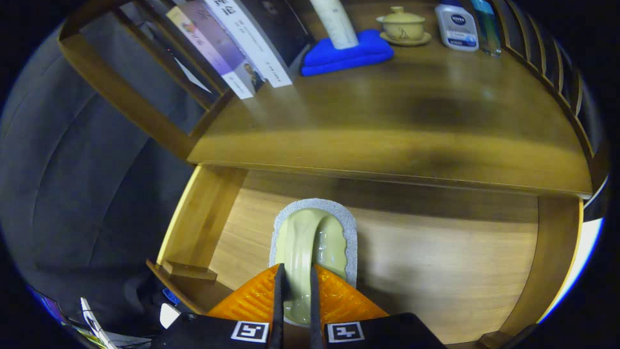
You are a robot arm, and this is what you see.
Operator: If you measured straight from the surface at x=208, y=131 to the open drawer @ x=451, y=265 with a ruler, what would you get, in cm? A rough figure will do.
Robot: 41 cm
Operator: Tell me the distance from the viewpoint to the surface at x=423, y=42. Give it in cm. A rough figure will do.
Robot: 23 cm
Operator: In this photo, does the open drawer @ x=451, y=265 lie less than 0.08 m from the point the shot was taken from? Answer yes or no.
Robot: No
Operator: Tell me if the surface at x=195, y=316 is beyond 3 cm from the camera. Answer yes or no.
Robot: Yes
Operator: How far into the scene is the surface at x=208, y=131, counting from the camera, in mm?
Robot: 305 mm
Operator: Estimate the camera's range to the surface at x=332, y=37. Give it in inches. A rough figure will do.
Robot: 11 in
